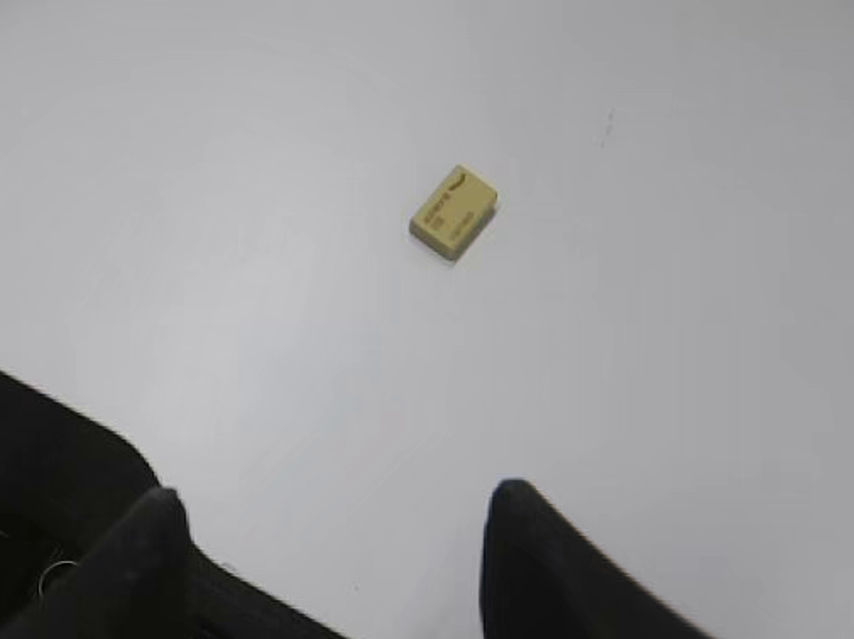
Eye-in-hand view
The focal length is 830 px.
How far is it, along the gripper's heading, from the fingertips to the eraser located at [460, 207]?
Answer:
approximately 22.8 centimeters
so is the eraser located at [460, 207] left of the tool tip or what
Return a boolean.
Answer:
false
